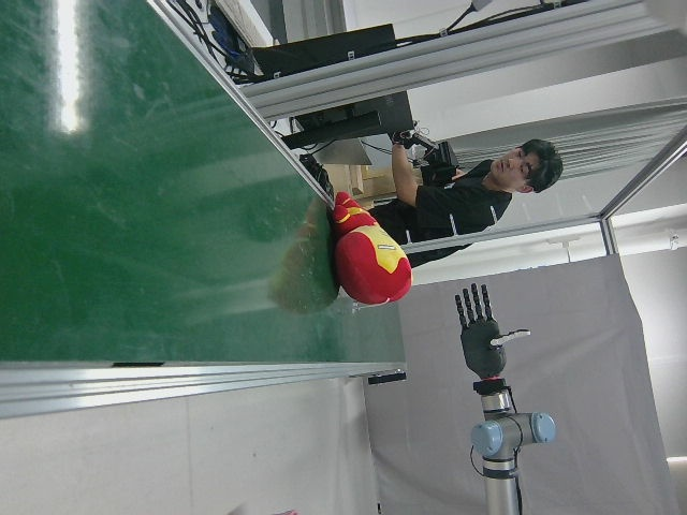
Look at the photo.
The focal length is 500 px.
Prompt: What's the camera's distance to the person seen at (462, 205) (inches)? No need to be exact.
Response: 76 in.

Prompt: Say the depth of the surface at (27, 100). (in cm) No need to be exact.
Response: 22 cm.

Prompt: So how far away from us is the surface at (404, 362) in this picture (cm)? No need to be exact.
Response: 146 cm, roughly.

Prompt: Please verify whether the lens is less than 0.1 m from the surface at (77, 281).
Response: nope

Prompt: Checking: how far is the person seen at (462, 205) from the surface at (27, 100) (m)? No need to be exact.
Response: Somewhere around 1.81 m.

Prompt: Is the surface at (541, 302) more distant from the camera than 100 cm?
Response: yep

